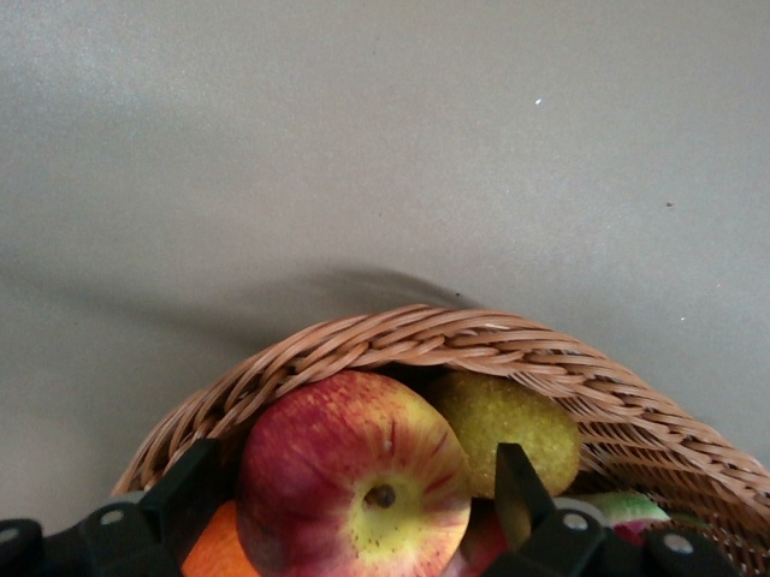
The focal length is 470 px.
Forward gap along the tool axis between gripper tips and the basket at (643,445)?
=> around 34 mm
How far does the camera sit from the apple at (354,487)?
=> around 125 mm
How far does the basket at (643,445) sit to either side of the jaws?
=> right by 119 mm
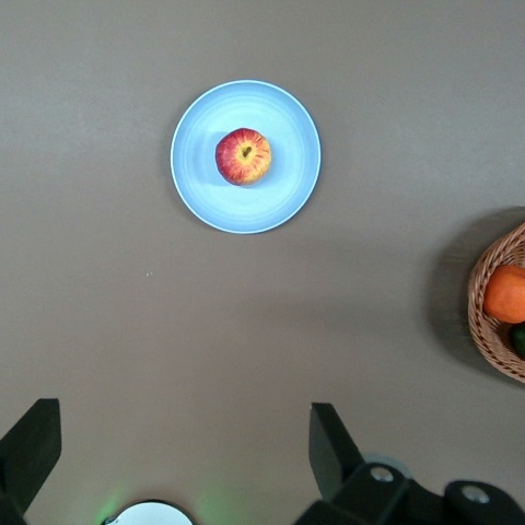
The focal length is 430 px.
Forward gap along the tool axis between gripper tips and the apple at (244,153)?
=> around 366 mm
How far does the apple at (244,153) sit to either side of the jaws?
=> right by 48 mm
